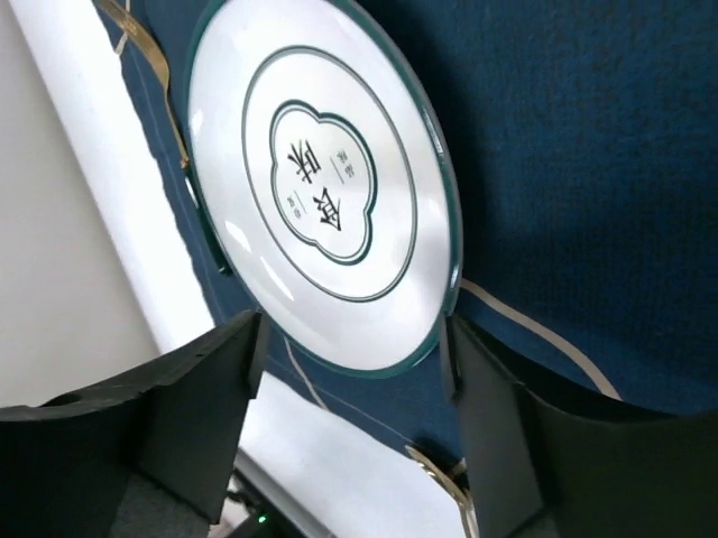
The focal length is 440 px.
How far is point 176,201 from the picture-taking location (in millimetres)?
357

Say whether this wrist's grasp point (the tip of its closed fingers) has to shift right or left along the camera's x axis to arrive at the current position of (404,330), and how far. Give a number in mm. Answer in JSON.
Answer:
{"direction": "right", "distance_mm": 21}

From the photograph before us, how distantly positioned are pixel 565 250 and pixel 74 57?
1.563ft

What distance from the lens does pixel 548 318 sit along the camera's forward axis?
0.15 m

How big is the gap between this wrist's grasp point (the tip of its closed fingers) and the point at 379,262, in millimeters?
50

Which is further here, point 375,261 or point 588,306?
point 375,261

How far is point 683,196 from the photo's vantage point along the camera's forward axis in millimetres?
105

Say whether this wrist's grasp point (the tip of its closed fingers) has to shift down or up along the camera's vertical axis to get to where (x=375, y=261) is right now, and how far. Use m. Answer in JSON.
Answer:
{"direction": "up", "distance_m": 0.021}

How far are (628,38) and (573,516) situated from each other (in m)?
0.10

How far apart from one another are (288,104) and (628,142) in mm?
139

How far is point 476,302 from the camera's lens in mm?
166

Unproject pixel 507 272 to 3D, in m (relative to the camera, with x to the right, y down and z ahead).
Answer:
(0.047, 0.002, 0.151)

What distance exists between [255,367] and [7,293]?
0.59 meters

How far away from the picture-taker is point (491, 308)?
0.16 m

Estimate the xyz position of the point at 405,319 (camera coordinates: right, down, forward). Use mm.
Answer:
(16, 23, 189)

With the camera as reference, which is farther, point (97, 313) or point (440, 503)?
point (97, 313)

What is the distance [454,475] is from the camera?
0.22 metres

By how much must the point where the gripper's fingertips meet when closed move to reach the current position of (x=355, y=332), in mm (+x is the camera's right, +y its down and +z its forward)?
(-1, 14, 73)

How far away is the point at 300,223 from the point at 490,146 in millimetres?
118

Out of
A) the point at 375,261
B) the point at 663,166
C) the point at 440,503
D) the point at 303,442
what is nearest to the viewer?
the point at 663,166

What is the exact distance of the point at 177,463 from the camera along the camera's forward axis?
88 mm

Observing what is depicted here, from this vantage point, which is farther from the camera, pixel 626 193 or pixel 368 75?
pixel 368 75

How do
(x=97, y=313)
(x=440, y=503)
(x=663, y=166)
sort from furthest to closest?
(x=97, y=313) > (x=440, y=503) > (x=663, y=166)

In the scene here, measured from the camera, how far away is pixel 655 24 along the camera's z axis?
0.10 m

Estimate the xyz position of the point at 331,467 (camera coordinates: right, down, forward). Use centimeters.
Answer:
(-3.0, 16.0, 34.6)

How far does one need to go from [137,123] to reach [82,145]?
0.23 metres

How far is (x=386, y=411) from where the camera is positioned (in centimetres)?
24.5
